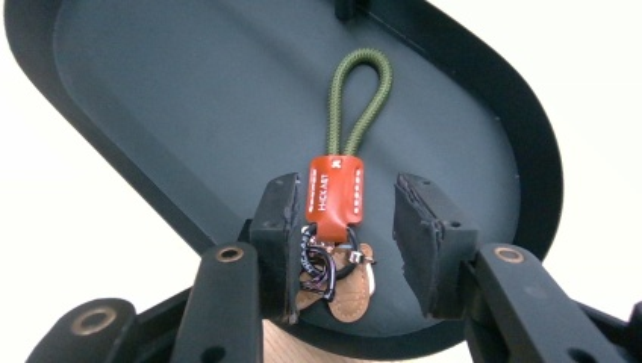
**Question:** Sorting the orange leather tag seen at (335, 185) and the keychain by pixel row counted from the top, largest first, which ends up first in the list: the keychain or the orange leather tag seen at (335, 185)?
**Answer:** The keychain.

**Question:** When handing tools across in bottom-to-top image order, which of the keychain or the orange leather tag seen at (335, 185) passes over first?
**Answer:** The keychain.

